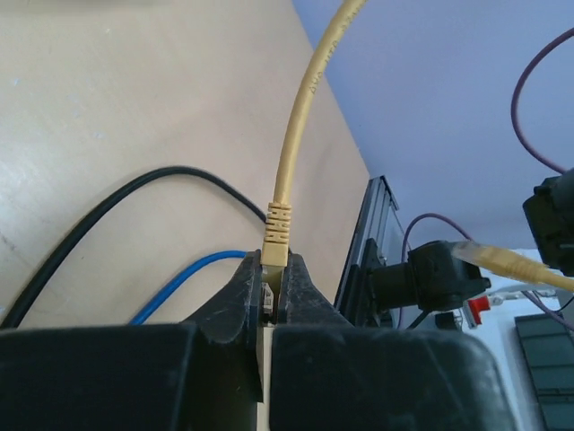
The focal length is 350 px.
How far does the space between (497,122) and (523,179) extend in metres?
0.132

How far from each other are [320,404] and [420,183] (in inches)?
30.36

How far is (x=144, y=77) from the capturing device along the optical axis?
257 millimetres

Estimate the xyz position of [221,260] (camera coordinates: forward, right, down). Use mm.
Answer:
(274, -53, 31)

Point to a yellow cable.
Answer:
[305, 108]

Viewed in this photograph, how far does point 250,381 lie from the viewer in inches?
2.57

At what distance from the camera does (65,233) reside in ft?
0.590

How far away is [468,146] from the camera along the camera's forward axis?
67.6 cm

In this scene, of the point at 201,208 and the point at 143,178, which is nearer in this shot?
the point at 143,178

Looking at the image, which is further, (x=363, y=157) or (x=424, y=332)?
(x=363, y=157)

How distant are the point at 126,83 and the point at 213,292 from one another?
159 millimetres

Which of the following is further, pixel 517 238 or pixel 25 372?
pixel 517 238

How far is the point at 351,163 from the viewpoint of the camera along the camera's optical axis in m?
0.634

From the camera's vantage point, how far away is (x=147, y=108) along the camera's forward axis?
0.252 metres

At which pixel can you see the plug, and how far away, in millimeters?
[275, 241], 121 millimeters

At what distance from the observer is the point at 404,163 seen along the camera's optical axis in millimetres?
730

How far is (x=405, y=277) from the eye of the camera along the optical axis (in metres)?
0.474

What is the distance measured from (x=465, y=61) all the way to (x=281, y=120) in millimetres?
385

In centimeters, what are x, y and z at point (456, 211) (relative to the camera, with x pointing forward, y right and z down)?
(75.6, 36.2, -2.0)
